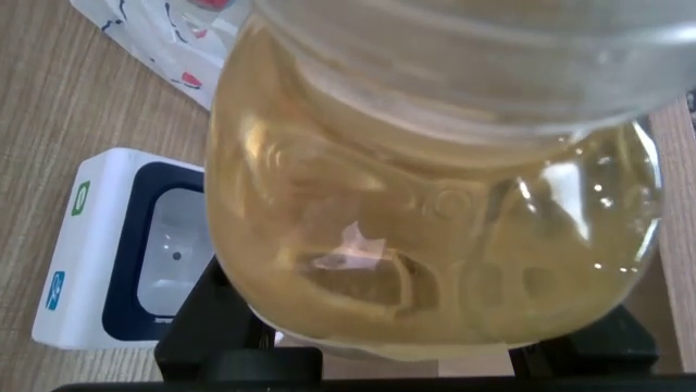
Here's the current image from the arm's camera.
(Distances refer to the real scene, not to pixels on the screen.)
The direct distance between pixel (35, 188) and pixel (42, 195) works out to 0.5 cm.
Looking through the camera, pixel (42, 195) is about 21.8 cm away.
Looking through the camera, pixel (35, 188) is about 21.5 cm away.
